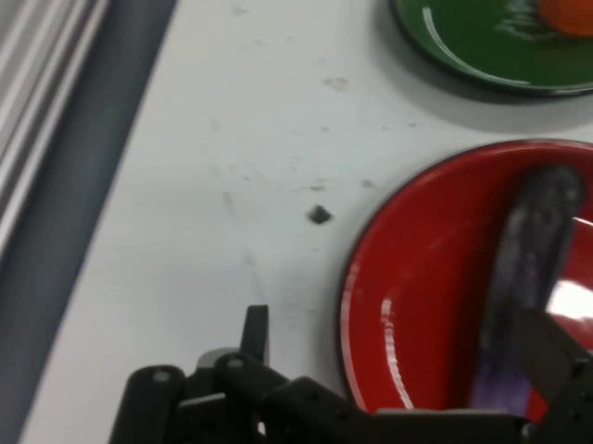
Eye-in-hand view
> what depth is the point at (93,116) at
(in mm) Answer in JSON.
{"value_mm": 497}
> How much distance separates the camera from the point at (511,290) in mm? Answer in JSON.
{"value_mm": 311}
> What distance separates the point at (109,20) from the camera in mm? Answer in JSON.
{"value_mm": 546}
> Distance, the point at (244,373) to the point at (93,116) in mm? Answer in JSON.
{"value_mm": 428}
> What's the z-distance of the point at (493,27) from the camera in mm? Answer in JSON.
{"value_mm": 443}
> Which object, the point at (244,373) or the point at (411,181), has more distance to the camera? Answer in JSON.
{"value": "point at (411,181)"}
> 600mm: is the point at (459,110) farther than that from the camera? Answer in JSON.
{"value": false}
